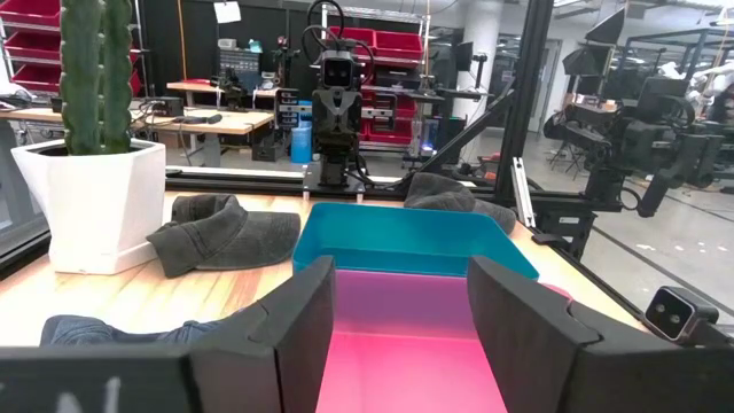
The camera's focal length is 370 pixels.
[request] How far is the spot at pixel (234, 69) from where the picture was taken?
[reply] 355.1 cm
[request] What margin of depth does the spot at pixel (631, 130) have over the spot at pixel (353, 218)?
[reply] 20.5 cm
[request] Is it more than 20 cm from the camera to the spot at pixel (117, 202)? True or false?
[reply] true
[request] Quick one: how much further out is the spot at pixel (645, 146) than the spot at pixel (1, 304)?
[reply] 33.7 cm
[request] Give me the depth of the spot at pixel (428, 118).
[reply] 346.8 cm
